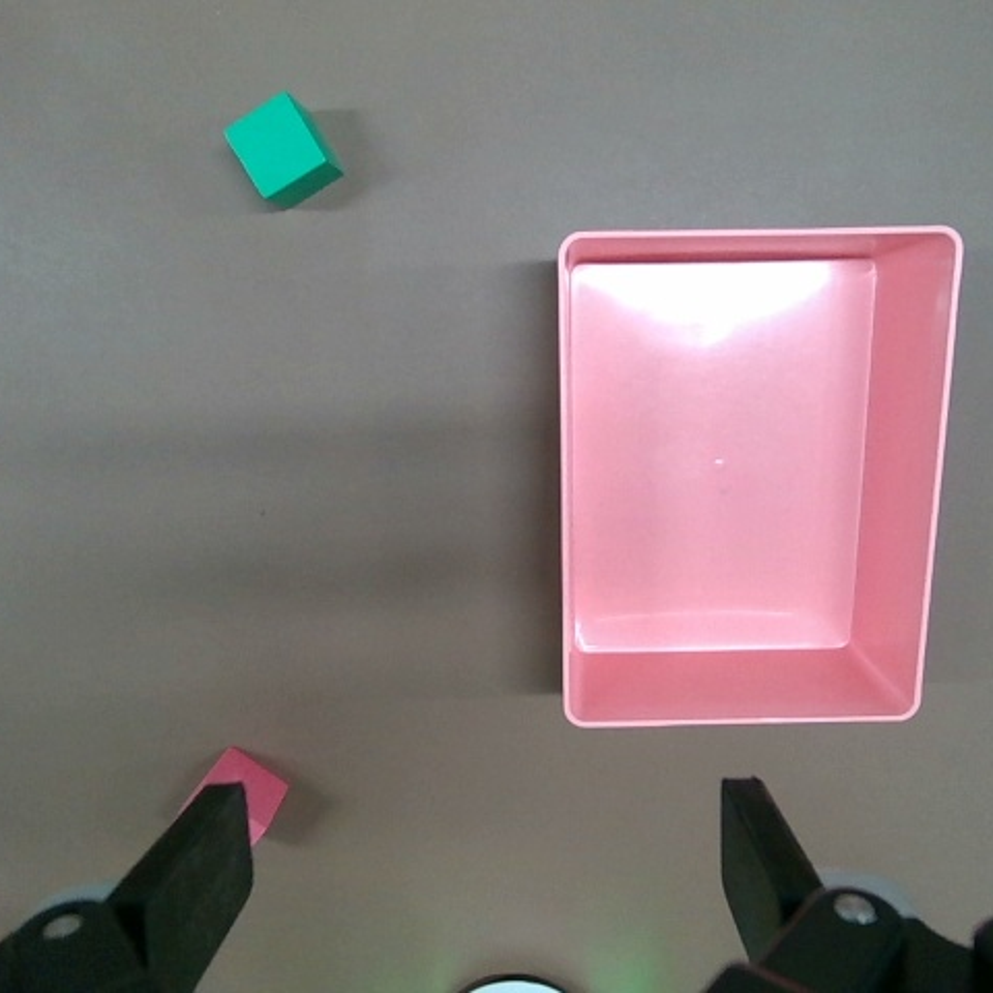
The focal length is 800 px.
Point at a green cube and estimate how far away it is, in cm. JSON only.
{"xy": [278, 143], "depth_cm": 50.5}
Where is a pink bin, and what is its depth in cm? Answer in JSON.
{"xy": [756, 377], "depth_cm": 58.8}
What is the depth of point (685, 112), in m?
0.548
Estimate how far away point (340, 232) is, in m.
0.568
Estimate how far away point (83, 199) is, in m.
0.564
